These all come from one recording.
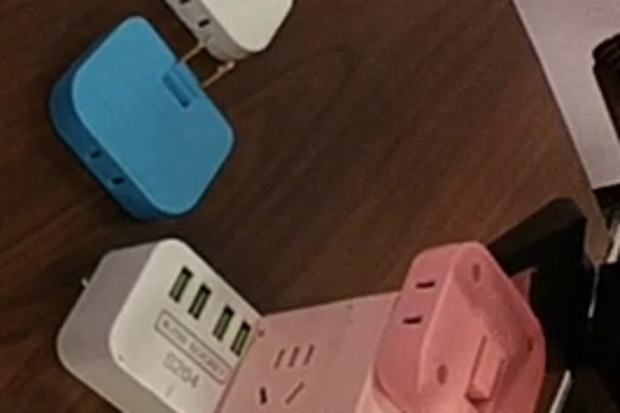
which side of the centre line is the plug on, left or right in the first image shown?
right
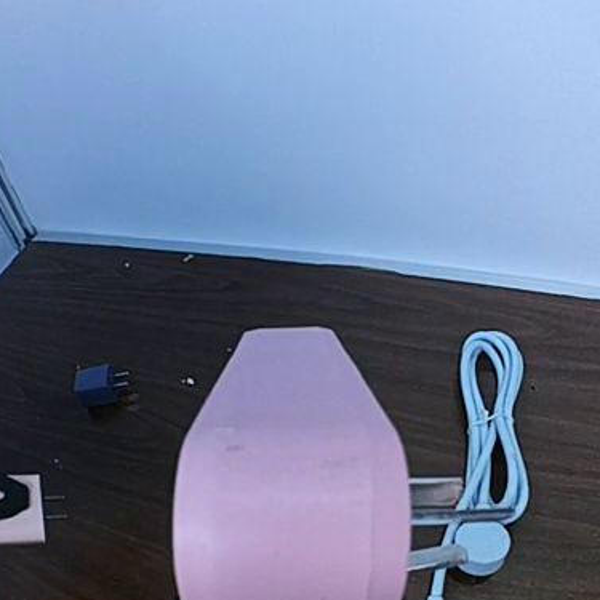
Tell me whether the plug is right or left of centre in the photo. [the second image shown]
left
